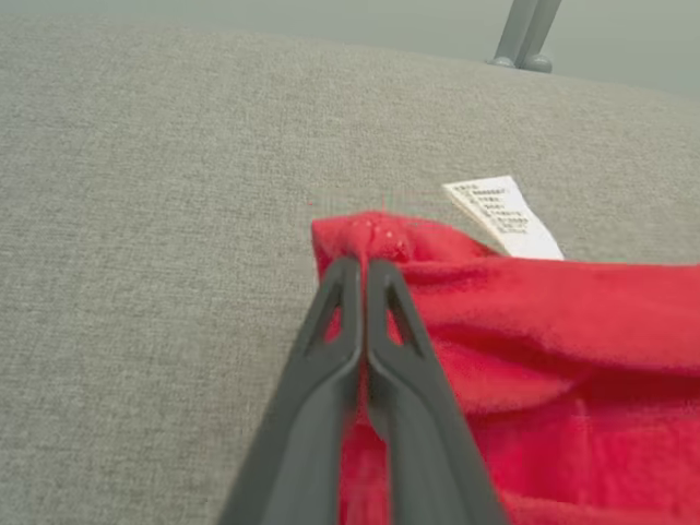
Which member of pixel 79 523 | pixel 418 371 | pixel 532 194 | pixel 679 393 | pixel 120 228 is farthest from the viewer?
pixel 532 194

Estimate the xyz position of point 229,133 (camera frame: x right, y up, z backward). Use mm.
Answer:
(-54, 58, -237)

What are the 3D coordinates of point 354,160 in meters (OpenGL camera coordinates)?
(0.002, 0.045, -0.236)

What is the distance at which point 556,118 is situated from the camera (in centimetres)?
29.9

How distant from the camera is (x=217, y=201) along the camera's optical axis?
0.673ft

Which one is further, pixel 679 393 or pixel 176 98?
pixel 176 98

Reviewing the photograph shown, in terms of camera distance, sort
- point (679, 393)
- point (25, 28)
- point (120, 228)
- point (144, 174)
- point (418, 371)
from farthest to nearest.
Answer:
1. point (25, 28)
2. point (144, 174)
3. point (120, 228)
4. point (679, 393)
5. point (418, 371)

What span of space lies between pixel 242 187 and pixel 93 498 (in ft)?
0.403

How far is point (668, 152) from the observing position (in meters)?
0.289

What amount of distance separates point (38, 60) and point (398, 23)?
17.68 inches

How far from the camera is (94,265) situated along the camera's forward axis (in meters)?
0.177

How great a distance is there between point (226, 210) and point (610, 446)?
148 millimetres

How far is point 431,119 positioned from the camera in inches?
10.73

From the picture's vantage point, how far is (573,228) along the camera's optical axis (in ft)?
0.740

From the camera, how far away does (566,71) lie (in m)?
0.679

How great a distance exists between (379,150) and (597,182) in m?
0.106

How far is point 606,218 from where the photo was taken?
235 millimetres

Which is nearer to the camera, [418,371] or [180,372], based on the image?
[418,371]

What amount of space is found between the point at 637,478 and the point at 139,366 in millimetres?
139

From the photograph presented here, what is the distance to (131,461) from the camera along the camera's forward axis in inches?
5.44

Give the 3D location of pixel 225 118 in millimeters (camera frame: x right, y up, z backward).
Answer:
(-58, 67, -245)

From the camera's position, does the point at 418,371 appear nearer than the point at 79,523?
Yes

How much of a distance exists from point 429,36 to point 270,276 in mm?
536
